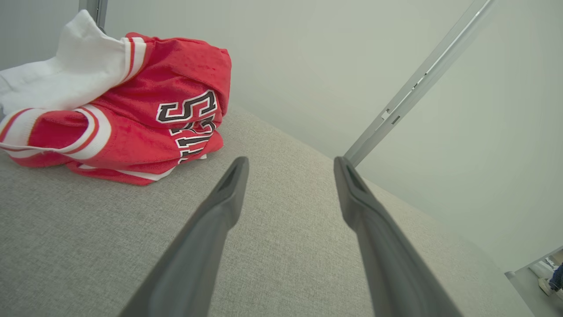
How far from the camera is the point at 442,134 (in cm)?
74.3

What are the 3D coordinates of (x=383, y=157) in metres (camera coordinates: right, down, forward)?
(0.393, 0.021, 0.816)

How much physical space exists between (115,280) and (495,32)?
97.5cm

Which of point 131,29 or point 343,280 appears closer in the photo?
point 343,280

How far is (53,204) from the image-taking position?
17.6 centimetres

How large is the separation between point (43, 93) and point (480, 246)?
4.928ft

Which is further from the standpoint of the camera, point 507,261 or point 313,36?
point 507,261

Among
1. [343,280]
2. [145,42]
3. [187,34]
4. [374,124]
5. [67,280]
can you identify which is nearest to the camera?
[67,280]

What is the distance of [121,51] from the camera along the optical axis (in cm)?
18.5

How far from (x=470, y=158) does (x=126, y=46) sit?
3.383ft

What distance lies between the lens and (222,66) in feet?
0.756

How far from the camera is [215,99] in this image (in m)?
0.238

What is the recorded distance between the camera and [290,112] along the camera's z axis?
2.515ft

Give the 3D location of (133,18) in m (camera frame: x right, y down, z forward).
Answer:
(-0.474, -0.432, 0.667)

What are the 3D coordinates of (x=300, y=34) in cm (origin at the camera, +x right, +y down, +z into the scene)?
(5.9, -35.6, 64.3)

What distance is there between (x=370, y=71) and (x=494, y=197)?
75.4 centimetres

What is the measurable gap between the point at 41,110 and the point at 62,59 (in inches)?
2.15

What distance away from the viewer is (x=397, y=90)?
69.0cm

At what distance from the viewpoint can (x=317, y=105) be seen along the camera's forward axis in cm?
74.3

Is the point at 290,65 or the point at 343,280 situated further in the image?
the point at 290,65

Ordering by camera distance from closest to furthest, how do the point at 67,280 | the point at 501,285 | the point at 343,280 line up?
the point at 67,280
the point at 343,280
the point at 501,285

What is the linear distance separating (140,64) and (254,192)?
19.3 centimetres

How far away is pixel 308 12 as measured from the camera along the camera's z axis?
2.013 feet
